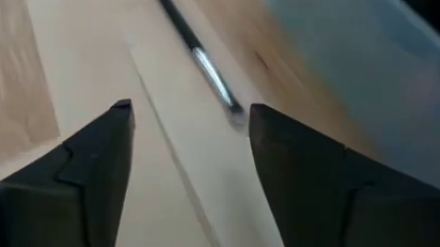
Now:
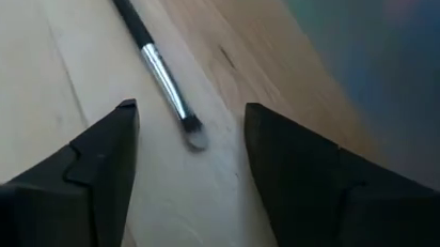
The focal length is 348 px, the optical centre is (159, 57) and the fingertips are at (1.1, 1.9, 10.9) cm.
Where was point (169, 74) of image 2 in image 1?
[216, 71]
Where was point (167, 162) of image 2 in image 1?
[216, 136]
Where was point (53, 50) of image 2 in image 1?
[127, 57]
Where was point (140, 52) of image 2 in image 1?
[192, 55]
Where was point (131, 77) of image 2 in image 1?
[187, 74]
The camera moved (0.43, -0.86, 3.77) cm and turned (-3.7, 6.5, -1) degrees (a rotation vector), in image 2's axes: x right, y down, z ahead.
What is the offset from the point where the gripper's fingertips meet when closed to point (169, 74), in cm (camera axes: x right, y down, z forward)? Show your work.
In image 1: (216, 71)
Lens distortion: small
With the camera's turn undone = (216, 71) rotated by (3.7, -6.5, 1) degrees = (176, 49)
Disparity in y = 49 - 74 = -25 px
Pixels from centre = 49 - 57 = -8 px
Depth = (focal length * move down - pixels from centre * move ahead) / disparity = (348 * (-0.86) - (-8) * 3.77) / (-25) = (-299.28 - (-30.16)) / (-25) = -269.12 / (-25) = 10.8 cm
Right of the camera = (x - centre x) * depth / focal length = (169 - 159) * 10.8 / 348 = 0.3 cm
Down from the camera = (y - centre y) * depth / focal length = (74 - 57) * 10.8 / 348 = 0.5 cm
From the fingertips = (right, down, depth) - fingertips = (0.3, 0.5, 10.8) - (1.1, 1.9, 10.9) = (-0.8, -1.4, -0.1) cm
Between the fingers? maybe
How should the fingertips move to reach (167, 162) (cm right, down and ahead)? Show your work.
In image 1: (216, 136)
Lens distortion: small
With the camera's turn undone = (216, 136) rotated by (3.7, -6.5, 1) degrees = (174, 112)
Disparity in y = 112 - 162 = -50 px
Pixels from centre = 112 - 57 = 55 px
Depth = (focal length * move down - pixels from centre * move ahead) / disparity = (348 * (-0.86) - 55 * 3.77) / (-50) = (-299.28 - 207.35) / (-50) = -506.63 / (-50) = 10.1 cm
Right of the camera = (x - centre x) * depth / focal length = (167 - 159) * 10.1 / 348 = 0.2 cm
Down from the camera = (y - centre y) * depth / focal length = (162 - 57) * 10.1 / 348 = 3.0 cm
From the fingertips = (right, down, depth) - fingertips = (0.2, 3.0, 10.1) - (1.1, 1.9, 10.9) = (-0.9, 1.1, -0.8) cm
Between the fingers? yes
